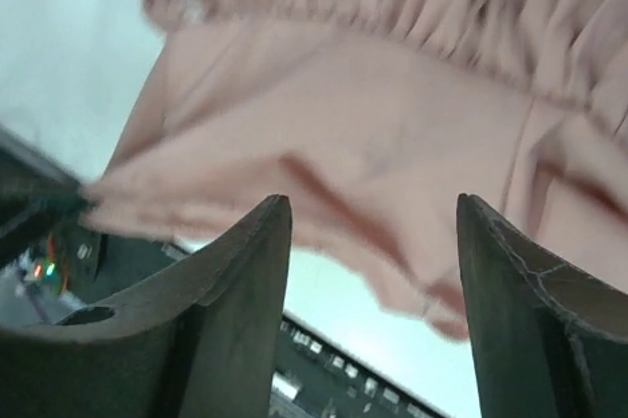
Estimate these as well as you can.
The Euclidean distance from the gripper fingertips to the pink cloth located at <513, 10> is 13.4cm.
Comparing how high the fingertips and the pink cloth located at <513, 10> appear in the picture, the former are lower.
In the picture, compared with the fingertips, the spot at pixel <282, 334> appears lower.
